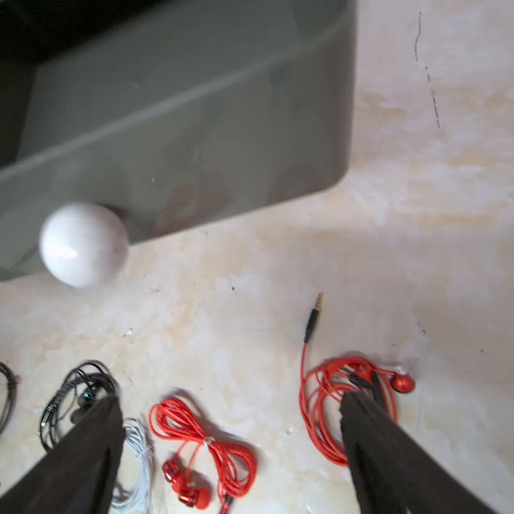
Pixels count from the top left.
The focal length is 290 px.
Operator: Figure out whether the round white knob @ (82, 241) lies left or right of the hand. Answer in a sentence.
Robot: The round white knob @ (82, 241) lies to the gripper's left.
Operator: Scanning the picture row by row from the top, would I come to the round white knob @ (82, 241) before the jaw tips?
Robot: Yes.
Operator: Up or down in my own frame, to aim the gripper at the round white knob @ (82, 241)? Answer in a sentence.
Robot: In the gripper's frame, pointing straight at the round white knob @ (82, 241) requires the gripper to move up.
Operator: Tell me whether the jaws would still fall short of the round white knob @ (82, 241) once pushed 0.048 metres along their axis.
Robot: no
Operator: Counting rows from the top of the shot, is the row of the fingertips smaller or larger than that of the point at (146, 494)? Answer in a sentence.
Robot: The row number is smaller for the fingertips.
